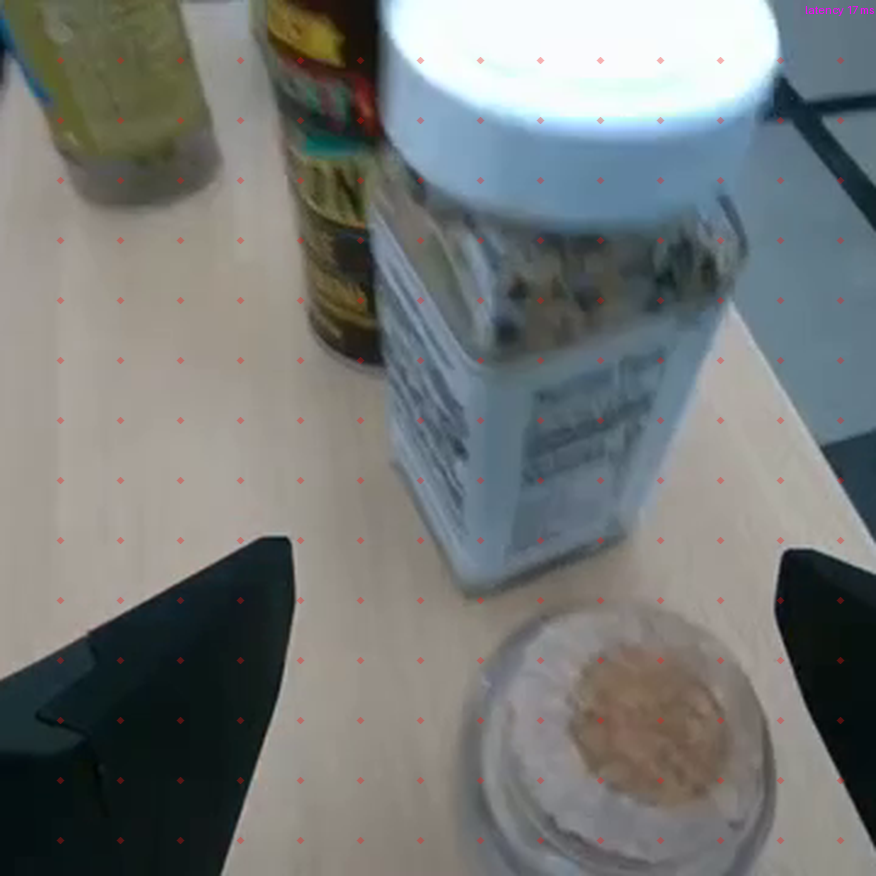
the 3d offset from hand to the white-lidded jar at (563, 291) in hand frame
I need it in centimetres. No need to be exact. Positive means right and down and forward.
0, -4, 0
